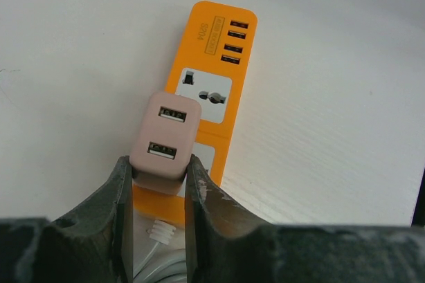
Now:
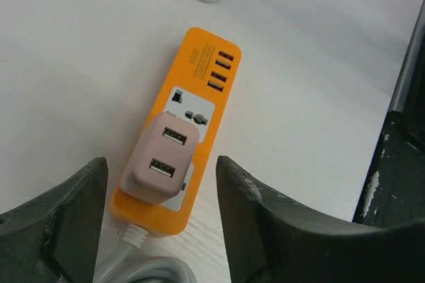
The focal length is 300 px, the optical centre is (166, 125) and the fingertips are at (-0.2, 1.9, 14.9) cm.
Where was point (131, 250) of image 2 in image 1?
[158, 247]
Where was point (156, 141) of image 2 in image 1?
[151, 123]
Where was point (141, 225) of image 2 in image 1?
[166, 220]
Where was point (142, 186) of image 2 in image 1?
[145, 174]
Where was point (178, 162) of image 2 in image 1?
[180, 142]
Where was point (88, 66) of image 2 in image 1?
[95, 62]
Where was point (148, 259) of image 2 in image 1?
[168, 254]
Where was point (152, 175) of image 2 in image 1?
[152, 160]
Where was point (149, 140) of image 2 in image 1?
[143, 123]
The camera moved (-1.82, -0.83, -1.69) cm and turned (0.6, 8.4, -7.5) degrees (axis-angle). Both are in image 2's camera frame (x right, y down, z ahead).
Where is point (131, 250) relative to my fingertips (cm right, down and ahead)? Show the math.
In image 1: (158, 247)
Lens distortion: small
Corrected for the turn = (158, 247) rotated by (-0.6, -8.4, 7.5) degrees = (97, 248)
Disparity in x = 97 - 131 = -34 px
Pixels from centre = 97 - 166 = -69 px
Depth = (focal length × move right - pixels from centre × move ahead) / disparity = (300 × (-1.82) - (-69) × (-1.69)) / (-34) = (-546 - 116.61) / (-34) = -662.61 / (-34) = 19.5 cm
Right of the camera = (x - centre x) × depth / focal length = (131 - 166) × 19.5 / 300 = -2.3 cm
Down from the camera = (y - centre y) × depth / focal length = (250 - 125) × 19.5 / 300 = 8.1 cm
From the fingertips = (right, down, depth) - fingertips = (-2.3, 8.1, 19.5) - (-0.2, 1.9, 14.9) = (-2.1, 6.2, 4.6) cm
Between the fingers? no
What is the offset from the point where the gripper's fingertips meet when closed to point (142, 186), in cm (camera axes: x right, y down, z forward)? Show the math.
In image 1: (145, 174)
Lens distortion: small
Corrected for the turn = (145, 174) rotated by (-0.6, -8.4, 7.5) degrees = (93, 172)
Disparity in x = 93 - 142 = -49 px
Pixels from centre = 93 - 166 = -73 px
Depth = (focal length × move right - pixels from centre × move ahead) / disparity = (300 × (-1.82) - (-73) × (-1.69)) / (-49) = (-546 - 123.37) / (-49) = -669.37 / (-49) = 13.7 cm
Right of the camera = (x - centre x) × depth / focal length = (142 - 166) × 13.7 / 300 = -1.1 cm
Down from the camera = (y - centre y) × depth / focal length = (186 - 125) × 13.7 / 300 = 2.8 cm
From the fingertips = (right, down, depth) - fingertips = (-1.1, 2.8, 13.7) - (-0.2, 1.9, 14.9) = (-0.9, 0.9, -1.2) cm
Between the fingers? yes
